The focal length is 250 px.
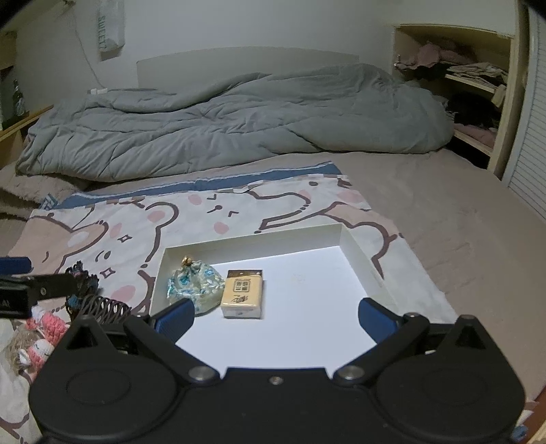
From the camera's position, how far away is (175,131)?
2.589 ft

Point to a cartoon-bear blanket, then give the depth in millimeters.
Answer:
[212,212], 565 millimeters

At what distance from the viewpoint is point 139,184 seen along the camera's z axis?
0.712m

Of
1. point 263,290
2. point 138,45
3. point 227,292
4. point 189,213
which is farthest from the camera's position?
point 138,45

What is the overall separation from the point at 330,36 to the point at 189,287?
4.532 feet

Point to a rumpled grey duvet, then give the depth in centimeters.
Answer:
(239, 120), 81.6 centimeters

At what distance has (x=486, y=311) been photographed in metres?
0.336

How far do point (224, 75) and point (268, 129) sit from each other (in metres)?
0.552

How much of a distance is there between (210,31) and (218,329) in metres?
1.293

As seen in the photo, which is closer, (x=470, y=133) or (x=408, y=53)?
(x=470, y=133)

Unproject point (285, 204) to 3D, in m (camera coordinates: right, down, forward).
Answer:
(0.015, -0.076, 0.582)

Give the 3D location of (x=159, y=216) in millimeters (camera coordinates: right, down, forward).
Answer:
(-279, -47, 545)

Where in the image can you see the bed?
(461, 219)

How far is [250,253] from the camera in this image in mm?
440

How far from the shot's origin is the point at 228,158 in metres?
0.783

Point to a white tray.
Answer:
[355,246]

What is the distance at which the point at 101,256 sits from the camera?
0.438 meters

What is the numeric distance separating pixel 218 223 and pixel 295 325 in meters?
0.294

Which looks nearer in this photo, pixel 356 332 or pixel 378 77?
pixel 356 332

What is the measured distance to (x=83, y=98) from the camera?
736 mm

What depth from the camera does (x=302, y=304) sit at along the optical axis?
367mm
